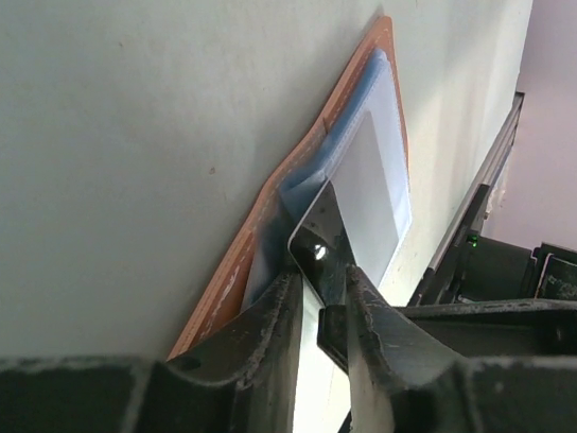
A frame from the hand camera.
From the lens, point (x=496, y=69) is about 38.9 centimetres away.
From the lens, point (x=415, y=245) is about 30.0 centimetres away.
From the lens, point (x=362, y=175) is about 16.3 centimetres away.
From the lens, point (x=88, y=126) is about 7.8 centimetres away.
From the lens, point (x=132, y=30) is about 8.0 centimetres away.
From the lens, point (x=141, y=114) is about 8.6 centimetres away.
